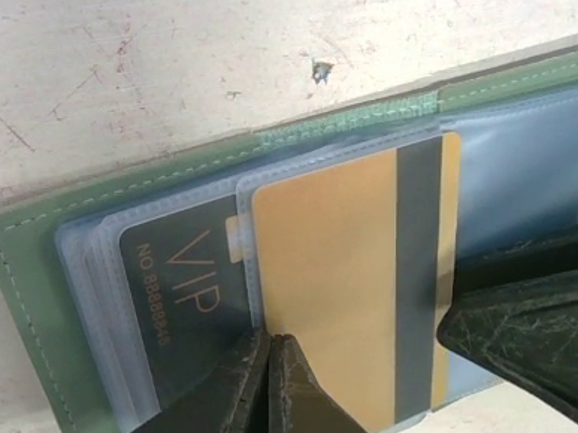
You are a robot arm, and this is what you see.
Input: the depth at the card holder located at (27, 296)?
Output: About 128 millimeters from the camera.
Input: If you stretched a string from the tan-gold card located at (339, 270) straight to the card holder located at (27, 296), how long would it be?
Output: 69 millimeters or so.
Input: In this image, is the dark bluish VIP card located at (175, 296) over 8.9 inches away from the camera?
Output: No
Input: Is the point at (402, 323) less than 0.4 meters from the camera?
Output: Yes
